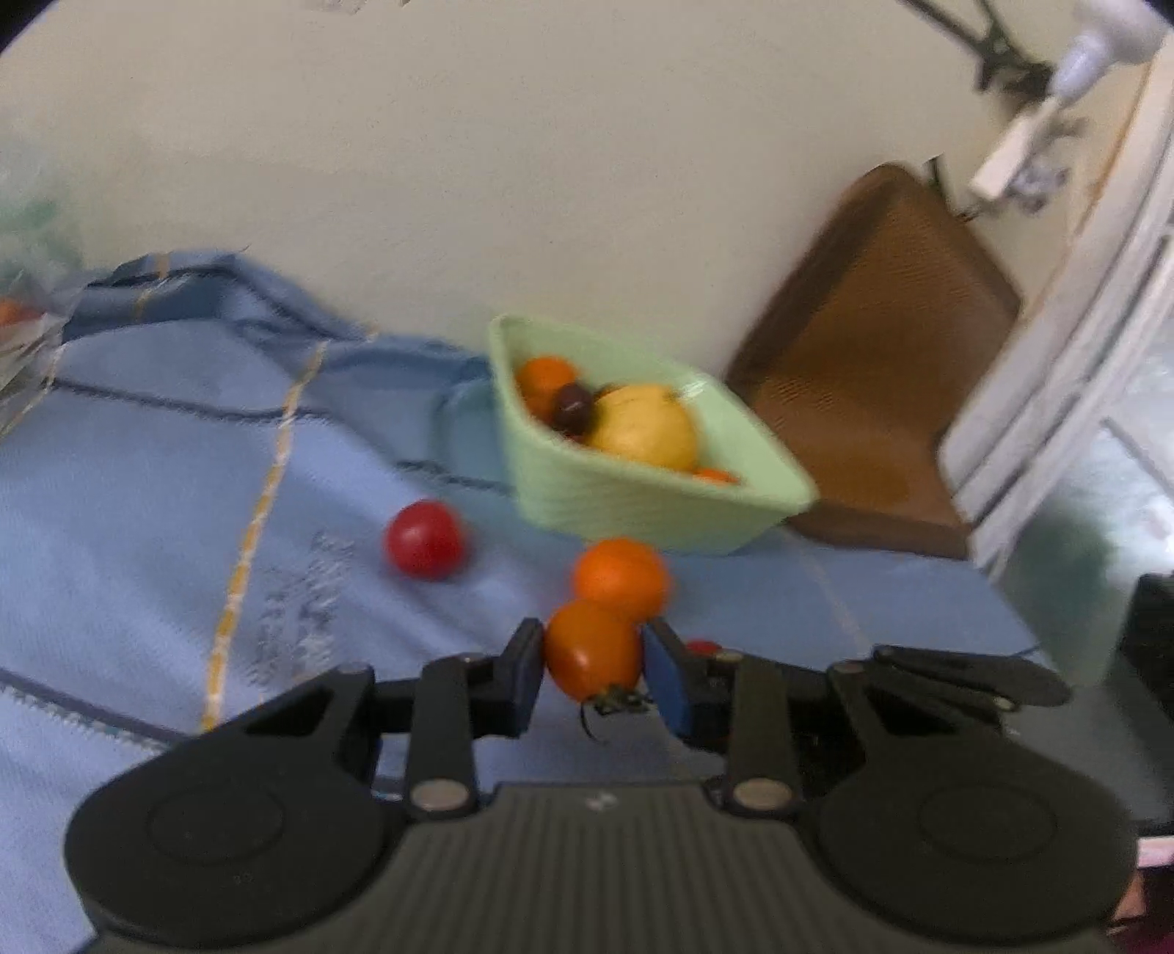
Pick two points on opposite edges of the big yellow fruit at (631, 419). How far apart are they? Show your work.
Real size ≈ 5.4 cm
Edges: (596, 412), (697, 434)
Apparent size = √((697 − 596)² + (434 − 412)²) = 103 px
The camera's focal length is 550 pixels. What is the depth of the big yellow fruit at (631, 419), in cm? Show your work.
Depth = focal length × real size / apparent size = 550 × 5.4 / 103 = 28.8 cm
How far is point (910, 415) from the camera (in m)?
0.51
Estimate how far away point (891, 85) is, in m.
0.27
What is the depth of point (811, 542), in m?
0.36
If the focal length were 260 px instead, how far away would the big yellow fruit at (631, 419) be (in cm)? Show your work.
Depth = focal length × real size / apparent size = 260 × 5.4 / 103 = 13.6 cm
